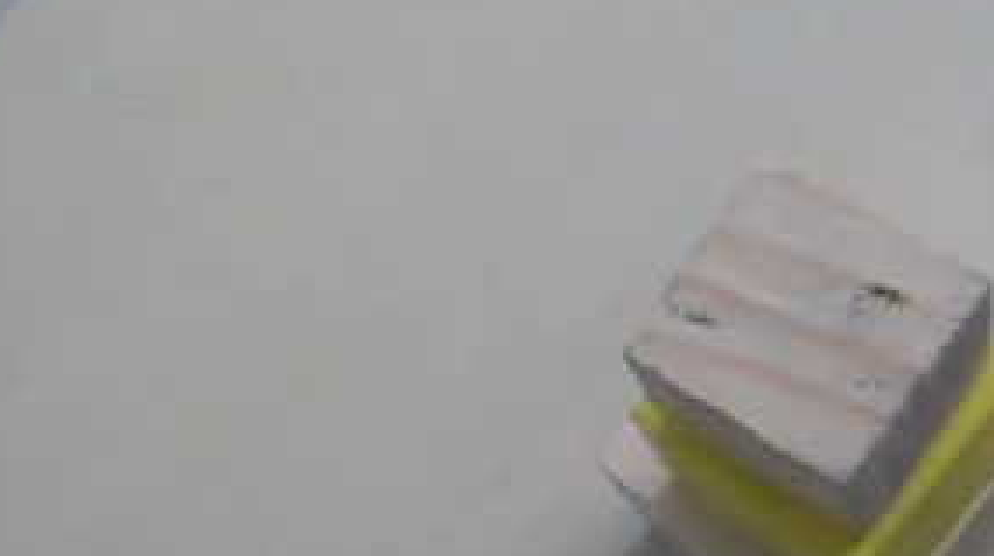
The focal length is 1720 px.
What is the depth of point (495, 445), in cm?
53.9
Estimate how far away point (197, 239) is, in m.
0.600
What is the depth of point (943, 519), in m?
0.393
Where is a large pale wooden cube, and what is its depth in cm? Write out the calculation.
Location: (813, 344)
Opposite edges: (739, 457), (892, 227)
Size in pixels = sqrt((892 - 739)^2 + (457 - 227)^2) = 276 px
Physical size ≈ 5.4 cm
Depth = focal length * physical size / size in pixels = 1720 * 5.4 / 276 = 33.7 cm
